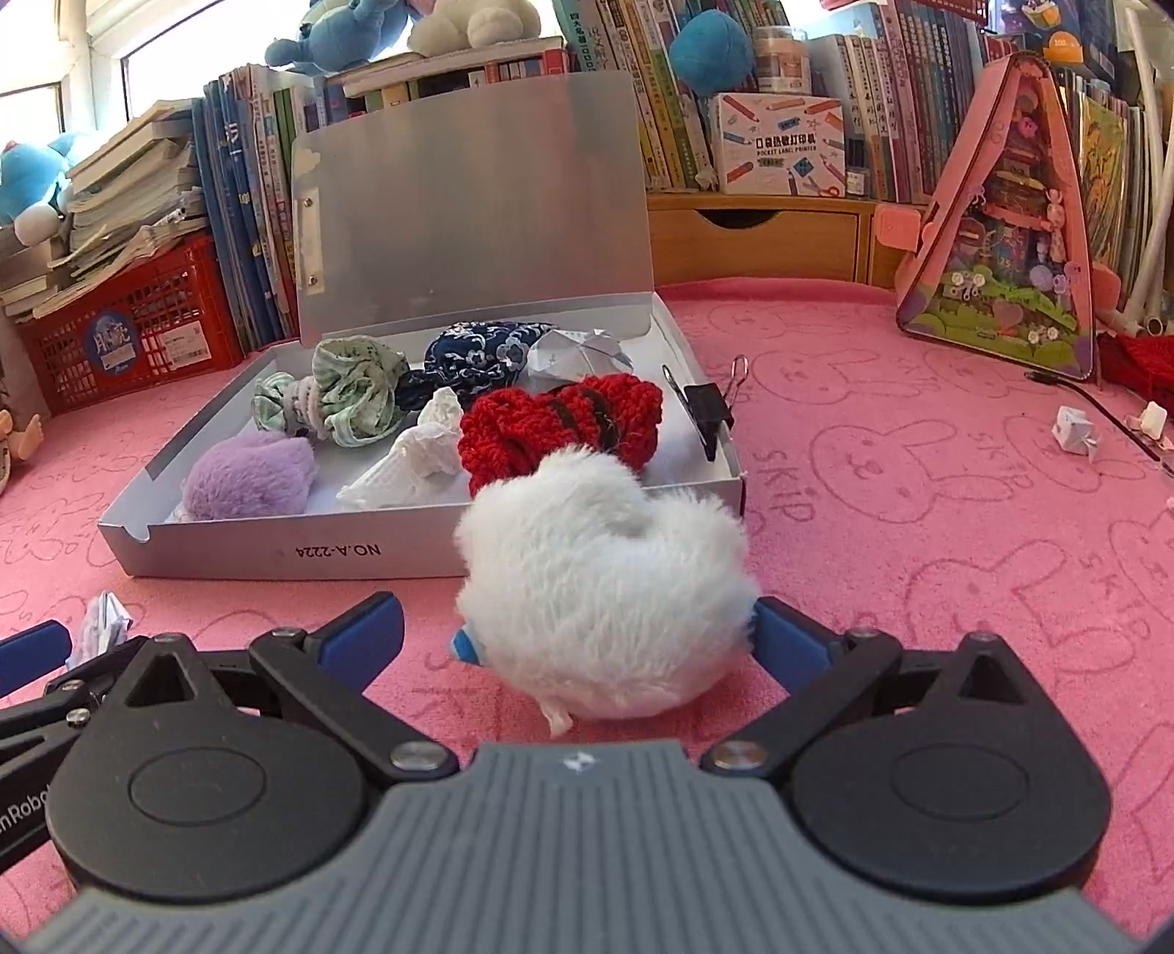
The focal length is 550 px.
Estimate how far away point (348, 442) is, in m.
0.267
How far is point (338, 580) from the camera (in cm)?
20.2
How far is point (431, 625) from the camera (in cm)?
18.4
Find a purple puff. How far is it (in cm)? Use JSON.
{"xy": [258, 472], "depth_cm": 21.9}
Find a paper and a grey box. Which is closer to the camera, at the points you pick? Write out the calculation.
Paper: at (560, 359), depth ≈ 28.9 cm
Grey box: at (486, 203), depth ≈ 41.3 cm
Compare the depths: 28.9 < 41.3
Closer: paper
